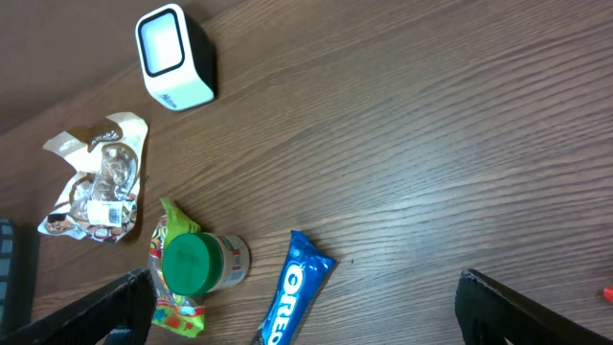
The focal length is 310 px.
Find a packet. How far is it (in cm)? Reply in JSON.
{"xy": [92, 214], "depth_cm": 46.7}
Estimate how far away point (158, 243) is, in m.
0.37
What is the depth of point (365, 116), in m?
0.38
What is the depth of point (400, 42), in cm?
38.2
